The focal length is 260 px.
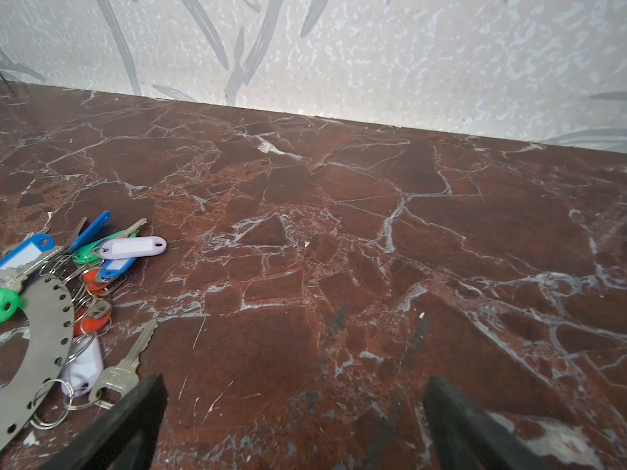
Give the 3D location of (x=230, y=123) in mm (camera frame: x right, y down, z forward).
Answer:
(-125, -156, 387)

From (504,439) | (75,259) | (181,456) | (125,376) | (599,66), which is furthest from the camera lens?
(599,66)

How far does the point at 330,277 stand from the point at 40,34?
2.344ft

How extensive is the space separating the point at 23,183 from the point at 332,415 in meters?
0.401

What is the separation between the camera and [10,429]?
133 mm

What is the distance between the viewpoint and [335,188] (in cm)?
28.8

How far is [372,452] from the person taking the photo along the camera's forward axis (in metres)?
0.141

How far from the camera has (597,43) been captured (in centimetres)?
32.5

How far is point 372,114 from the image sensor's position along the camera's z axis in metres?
0.425

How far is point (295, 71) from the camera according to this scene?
41.0cm

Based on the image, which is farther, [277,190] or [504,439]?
[277,190]

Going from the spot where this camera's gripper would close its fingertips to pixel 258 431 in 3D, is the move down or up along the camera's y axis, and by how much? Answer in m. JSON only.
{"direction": "down", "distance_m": 0.050}

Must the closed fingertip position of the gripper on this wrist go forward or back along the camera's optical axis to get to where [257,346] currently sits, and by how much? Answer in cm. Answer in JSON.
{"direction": "forward", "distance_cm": 7.9}

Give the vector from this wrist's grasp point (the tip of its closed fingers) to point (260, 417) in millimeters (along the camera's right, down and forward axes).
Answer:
(-21, 46, 54)

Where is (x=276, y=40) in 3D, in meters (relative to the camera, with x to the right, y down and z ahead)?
(-0.057, -0.270, 0.391)

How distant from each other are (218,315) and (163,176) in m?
0.191

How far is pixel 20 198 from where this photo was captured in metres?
0.263

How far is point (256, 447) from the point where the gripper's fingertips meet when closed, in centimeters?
7.4

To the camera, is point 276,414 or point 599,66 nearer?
point 276,414

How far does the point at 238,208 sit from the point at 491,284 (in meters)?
0.226

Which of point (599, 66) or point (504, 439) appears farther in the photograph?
point (599, 66)

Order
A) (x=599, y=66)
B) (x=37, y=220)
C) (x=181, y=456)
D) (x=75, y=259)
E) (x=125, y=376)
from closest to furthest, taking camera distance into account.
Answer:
(x=181, y=456)
(x=125, y=376)
(x=75, y=259)
(x=37, y=220)
(x=599, y=66)

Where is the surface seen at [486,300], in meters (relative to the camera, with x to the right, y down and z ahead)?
(0.125, 0.045, 0.206)

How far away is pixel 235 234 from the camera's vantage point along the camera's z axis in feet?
0.786

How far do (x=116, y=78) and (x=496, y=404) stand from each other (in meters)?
0.701

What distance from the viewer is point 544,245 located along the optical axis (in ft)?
0.801

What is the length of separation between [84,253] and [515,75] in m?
0.512
